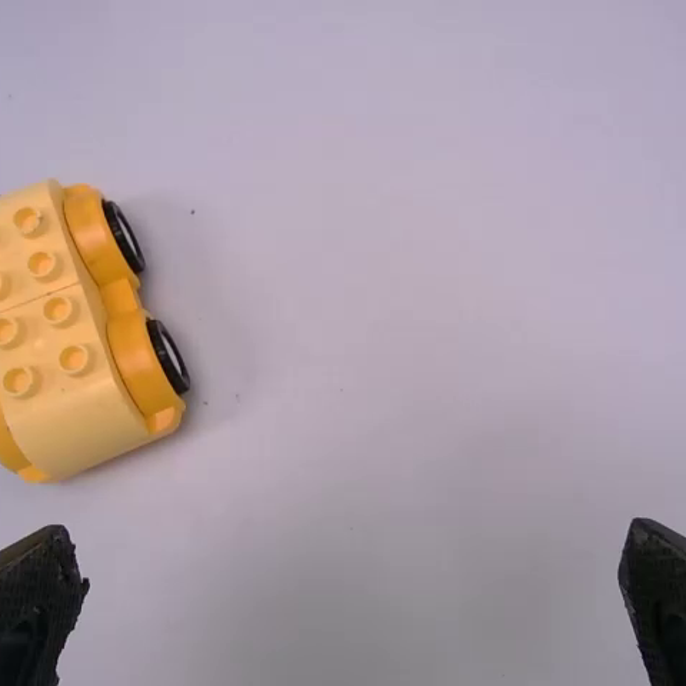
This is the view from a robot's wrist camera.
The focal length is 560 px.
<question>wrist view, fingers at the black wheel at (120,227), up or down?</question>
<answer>up</answer>
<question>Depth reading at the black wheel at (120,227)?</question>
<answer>approximately 7.4 inches</answer>
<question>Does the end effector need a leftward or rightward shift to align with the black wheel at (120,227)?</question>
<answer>left</answer>
